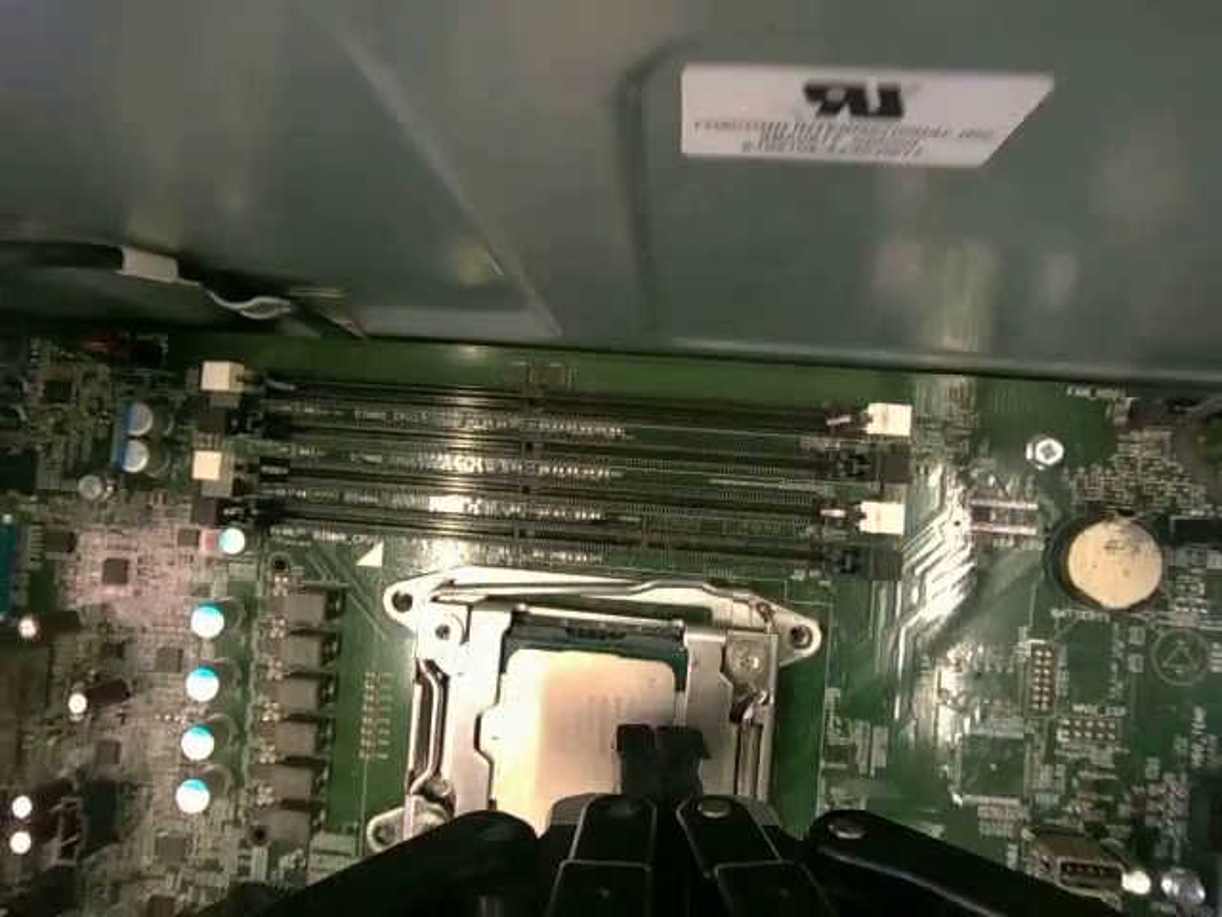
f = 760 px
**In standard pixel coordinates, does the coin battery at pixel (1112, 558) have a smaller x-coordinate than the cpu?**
No.

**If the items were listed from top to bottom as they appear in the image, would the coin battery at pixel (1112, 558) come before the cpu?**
Yes.

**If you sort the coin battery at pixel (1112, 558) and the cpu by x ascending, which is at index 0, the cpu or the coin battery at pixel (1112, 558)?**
The cpu.

